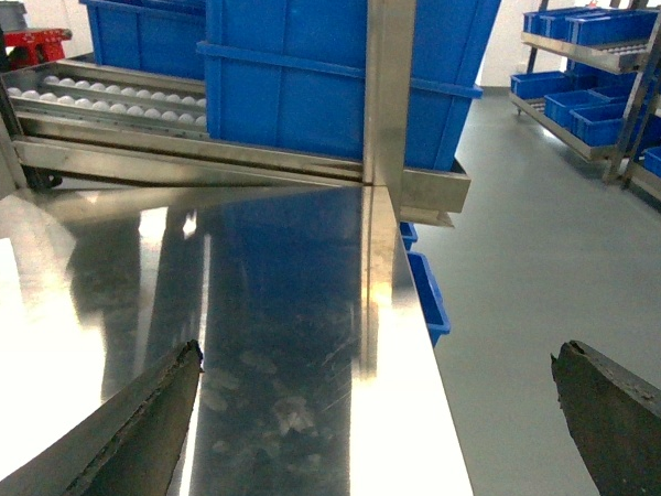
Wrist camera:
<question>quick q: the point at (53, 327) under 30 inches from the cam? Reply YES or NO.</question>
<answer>YES</answer>
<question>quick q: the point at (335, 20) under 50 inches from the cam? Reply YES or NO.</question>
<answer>YES</answer>
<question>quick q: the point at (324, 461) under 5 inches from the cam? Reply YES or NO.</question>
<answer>NO</answer>
